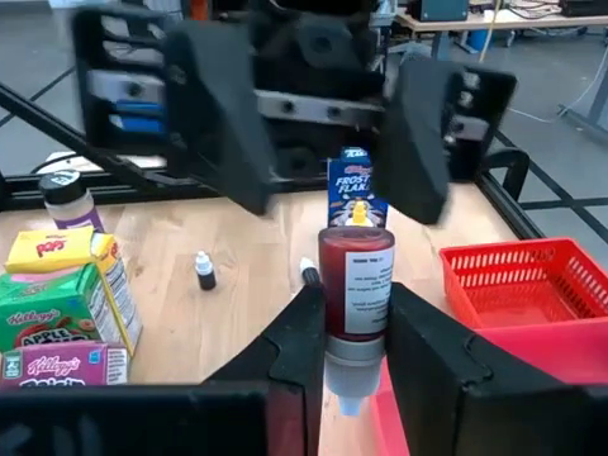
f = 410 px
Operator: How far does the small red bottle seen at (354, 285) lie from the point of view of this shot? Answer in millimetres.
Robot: About 92 millimetres.
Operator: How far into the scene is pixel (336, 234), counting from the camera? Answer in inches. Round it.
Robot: Roughly 4 inches.
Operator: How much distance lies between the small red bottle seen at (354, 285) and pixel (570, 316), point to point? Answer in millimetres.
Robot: 429 millimetres or so.
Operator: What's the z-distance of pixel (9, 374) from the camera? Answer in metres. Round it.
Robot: Its depth is about 0.28 metres.
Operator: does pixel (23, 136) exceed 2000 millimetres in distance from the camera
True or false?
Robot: True
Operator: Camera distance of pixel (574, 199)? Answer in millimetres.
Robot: That's 2066 millimetres.
